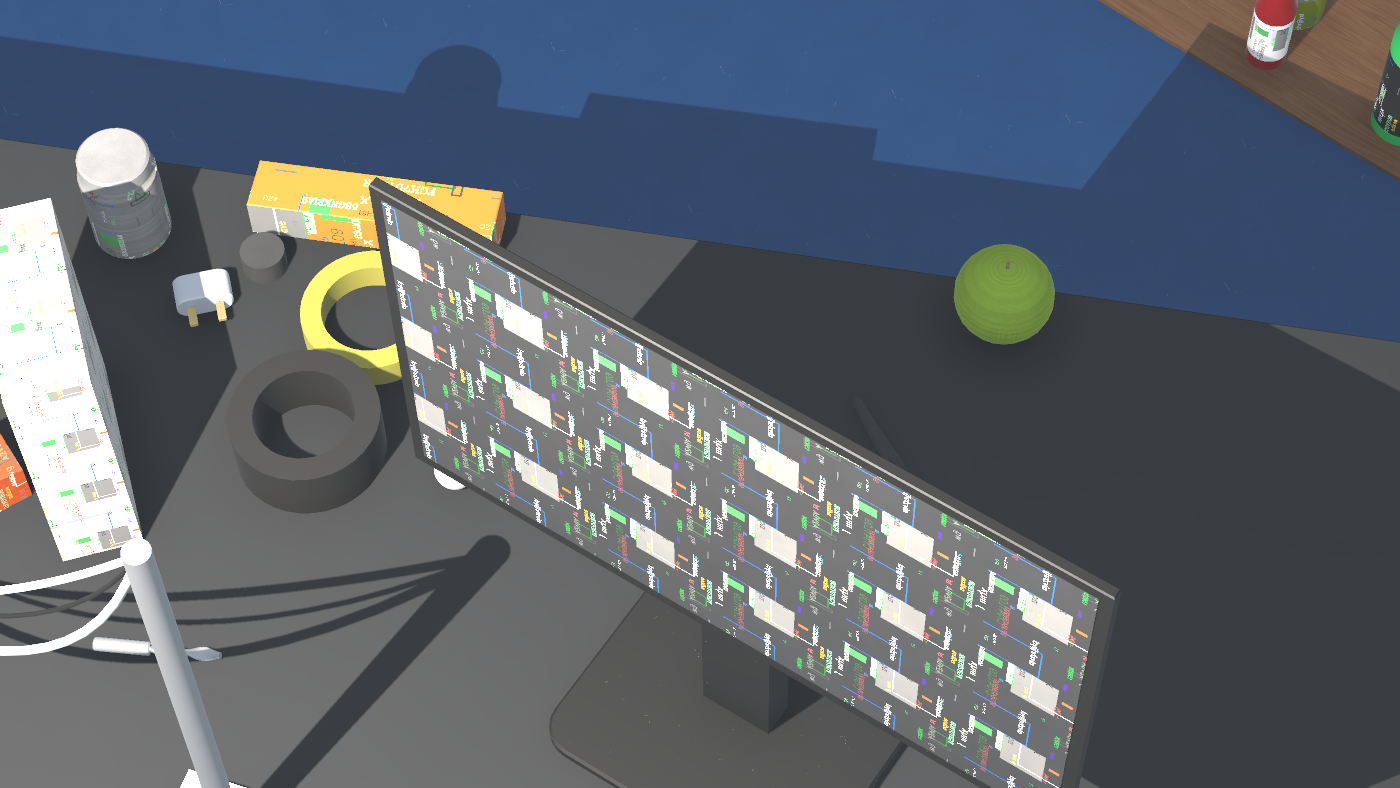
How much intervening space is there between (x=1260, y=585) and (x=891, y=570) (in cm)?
49.1

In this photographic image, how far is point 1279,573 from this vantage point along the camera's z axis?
224.4cm

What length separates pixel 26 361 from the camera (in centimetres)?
209.3

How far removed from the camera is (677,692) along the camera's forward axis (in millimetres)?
2187

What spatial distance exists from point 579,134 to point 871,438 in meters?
1.15

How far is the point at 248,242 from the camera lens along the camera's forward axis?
2.39 m

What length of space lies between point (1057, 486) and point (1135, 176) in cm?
112.1

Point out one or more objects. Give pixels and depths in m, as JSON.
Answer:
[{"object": "plug", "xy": [203, 294], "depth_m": 2.359}]

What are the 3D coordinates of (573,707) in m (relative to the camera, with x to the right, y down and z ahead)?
(-0.090, 0.222, 2.182)

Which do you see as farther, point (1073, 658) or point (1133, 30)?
point (1133, 30)

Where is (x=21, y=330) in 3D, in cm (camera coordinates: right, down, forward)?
(-46.4, -4.3, 210.7)

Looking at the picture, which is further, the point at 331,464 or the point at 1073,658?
the point at 331,464

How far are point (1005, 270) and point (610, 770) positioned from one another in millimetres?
483

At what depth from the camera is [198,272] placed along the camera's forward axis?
237.0 centimetres

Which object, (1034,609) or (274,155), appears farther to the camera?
(274,155)

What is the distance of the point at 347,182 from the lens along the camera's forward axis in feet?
7.86

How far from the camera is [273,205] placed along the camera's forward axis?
2.38 m

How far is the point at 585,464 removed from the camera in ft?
6.52
